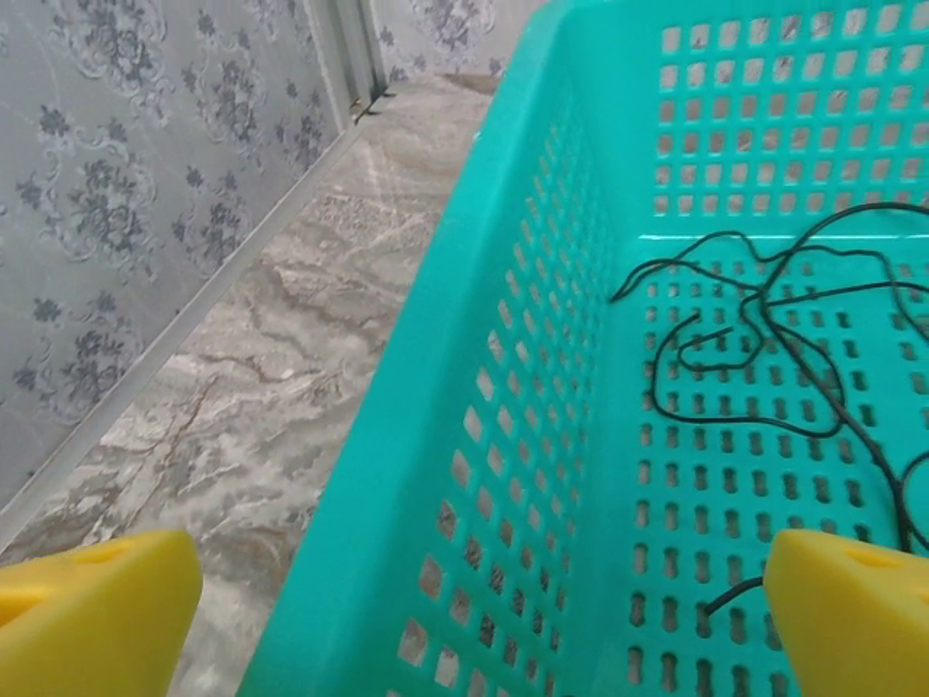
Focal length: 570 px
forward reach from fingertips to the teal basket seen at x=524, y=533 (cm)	3.4
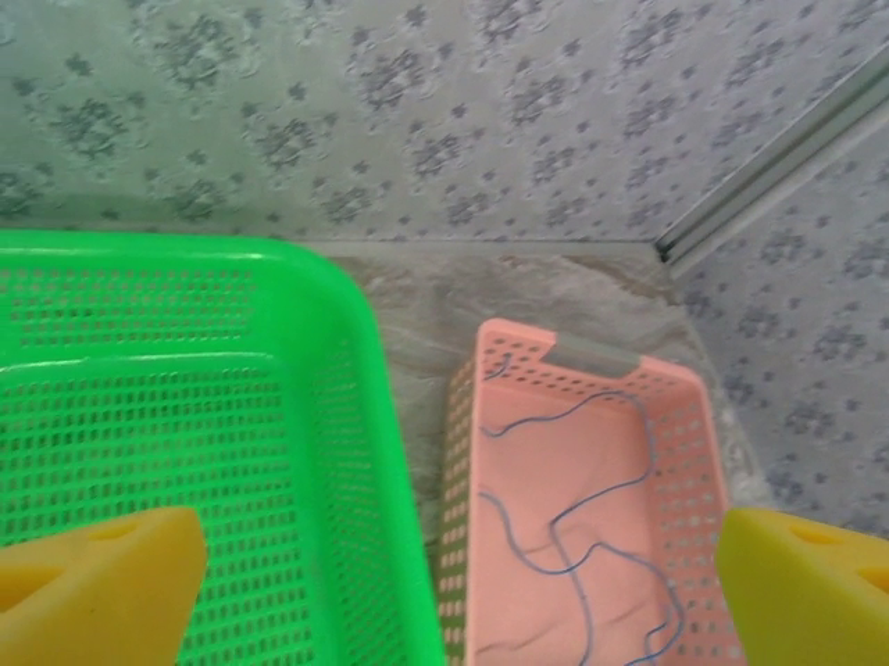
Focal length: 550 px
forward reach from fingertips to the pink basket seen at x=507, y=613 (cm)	19.5
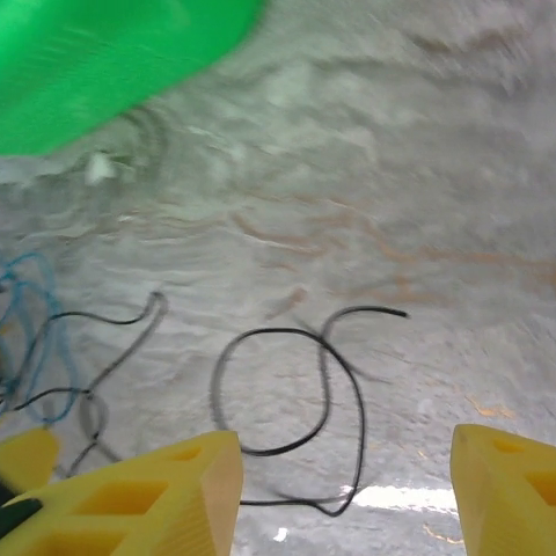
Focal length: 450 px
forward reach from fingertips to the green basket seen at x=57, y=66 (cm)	10.7
